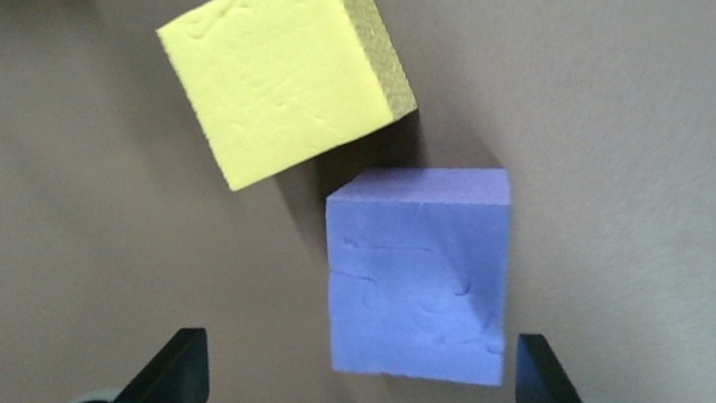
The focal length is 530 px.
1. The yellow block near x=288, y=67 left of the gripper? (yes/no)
Yes
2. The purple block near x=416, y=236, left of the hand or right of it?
Right
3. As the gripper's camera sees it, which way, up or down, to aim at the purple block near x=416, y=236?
Up
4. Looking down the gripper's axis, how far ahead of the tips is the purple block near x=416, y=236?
About 6 mm
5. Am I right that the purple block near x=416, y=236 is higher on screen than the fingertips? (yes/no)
Yes
